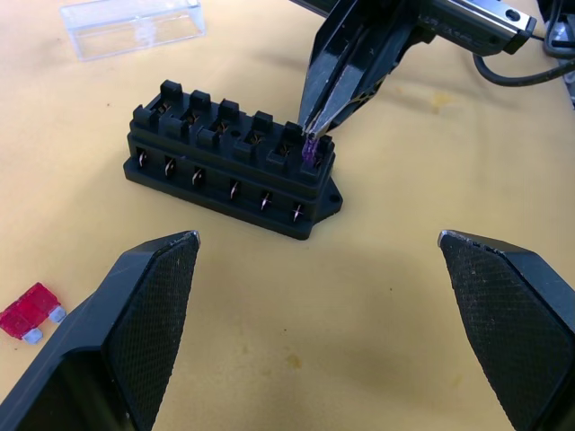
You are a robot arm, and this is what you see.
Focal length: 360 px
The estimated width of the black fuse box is 4.6 cm.
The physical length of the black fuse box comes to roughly 10.4 cm.
